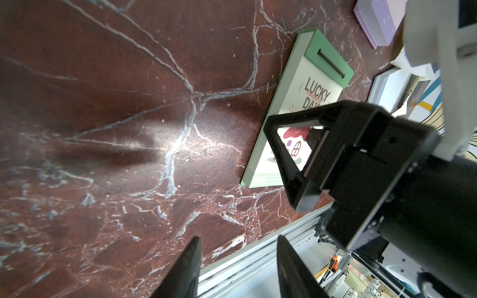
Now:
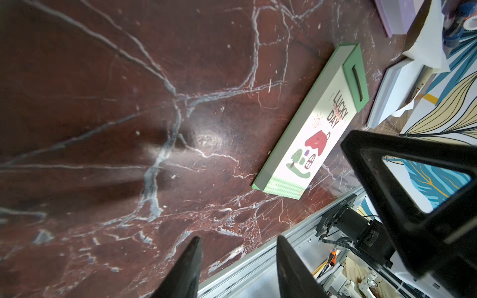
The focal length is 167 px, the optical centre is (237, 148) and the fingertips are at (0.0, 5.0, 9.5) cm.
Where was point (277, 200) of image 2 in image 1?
[275, 193]
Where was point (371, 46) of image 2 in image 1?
[357, 56]
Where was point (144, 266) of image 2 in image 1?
[159, 240]
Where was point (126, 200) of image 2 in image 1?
[150, 176]
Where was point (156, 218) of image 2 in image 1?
[171, 196]
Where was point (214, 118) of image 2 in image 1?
[221, 113]
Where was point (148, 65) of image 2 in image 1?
[174, 69]
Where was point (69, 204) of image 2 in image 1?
[109, 174]
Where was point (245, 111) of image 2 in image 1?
[246, 108]
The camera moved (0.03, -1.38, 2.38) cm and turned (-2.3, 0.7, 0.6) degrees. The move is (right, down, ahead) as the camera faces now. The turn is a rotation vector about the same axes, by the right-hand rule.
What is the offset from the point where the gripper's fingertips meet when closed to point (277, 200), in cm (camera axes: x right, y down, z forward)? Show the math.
In image 1: (275, 193)
Lens distortion: small
With the camera's turn undone = (275, 193) rotated by (2.3, -0.7, -0.6) degrees = (273, 185)
Parallax in y = 185 − 200 = -15 px
Pixels from centre = 185 − 148 = 37 px
Depth = (focal length × move down − pixels from centre × move ahead) / parallax = (167 × (-1.38) − 37 × 2.38) / (-15) = (-230.46 − 88.06) / (-15) = -318.52 / (-15) = 21.2 cm
Right of the camera ≈ 5.1 cm
Down from the camera ≈ 6.1 cm
Offset = (right, down, depth) − fingertips = (5.1, 6.1, 21.2) − (0.0, 5.0, 9.5) = (5.1, 1.1, 11.7) cm
Would the fingertips close on that exact spot? no
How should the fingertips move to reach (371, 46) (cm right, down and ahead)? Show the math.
In image 1: (357, 56)
Lens distortion: small
With the camera's turn undone = (357, 56) rotated by (2.3, -0.7, -0.6) degrees = (356, 47)
Parallax in x = 356 − 371 = -15 px
Pixels from centre = 356 − 237 = 119 px
Depth = (focal length × move right − pixels from centre × move ahead) / parallax = (167 × 0.03 − 119 × 2.38) / (-15) = (5.01 − 283.22) / (-15) = -278.21 / (-15) = 18.5 cm
Right of the camera ≈ 14.8 cm
Down from the camera ≈ -10.7 cm
Offset = (right, down, depth) − fingertips = (14.8, -10.7, 18.5) − (0.0, 5.0, 9.5) = (14.8, -15.7, 9.0) cm
Would the fingertips close on that exact spot? no
